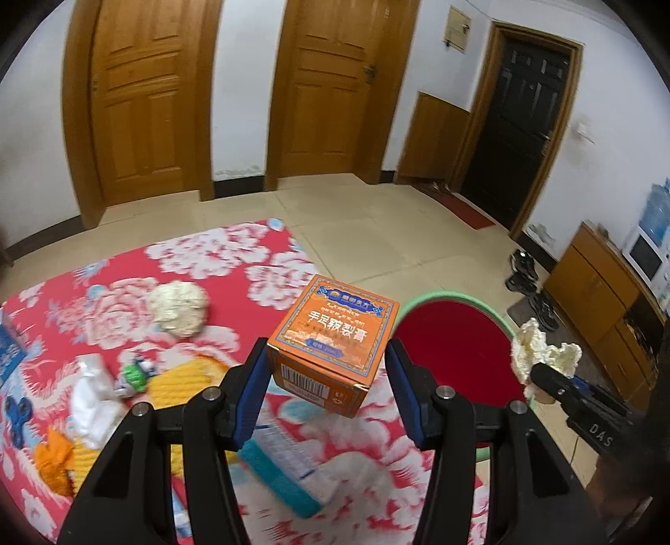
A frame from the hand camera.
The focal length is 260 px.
[request] the orange box at pixel (326,349) how wide
[reply] Close to 43 millimetres.
[request] Distance of the orange box at pixel (326,349) from the lens?
[reply] That's 99 millimetres.
